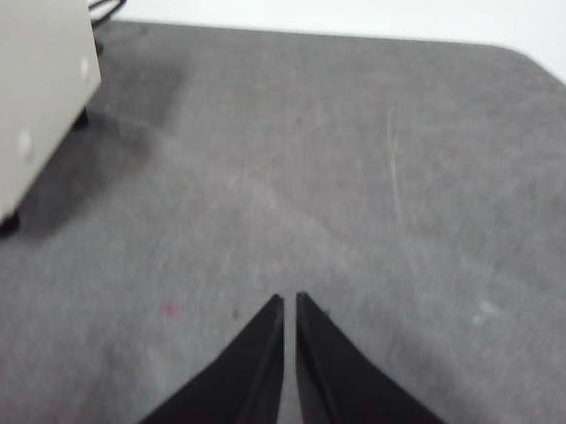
**Question:** what is distance of the point at (240, 16) to the camera
Answer in millimetres.
**Answer:** ~651 mm

**Question:** Does the camera see the point at (136, 382) from a shorter distance than the point at (321, 283)? (Y/N)
**Answer:** Y

**Question:** Kindly provide the distance between the point at (136, 382) and the point at (20, 319). Answer in millimetres.
**Answer:** ~76 mm

**Question:** From the camera, how far is the point at (230, 106) in millimetres?
**Answer:** ~456 mm

**Question:** Work out whether the point at (77, 313) or the point at (346, 236) is the more distant one.
**Answer:** the point at (346, 236)

**Question:** How far back from the lens is the point at (20, 319) in millimetres?
**Answer:** ~240 mm

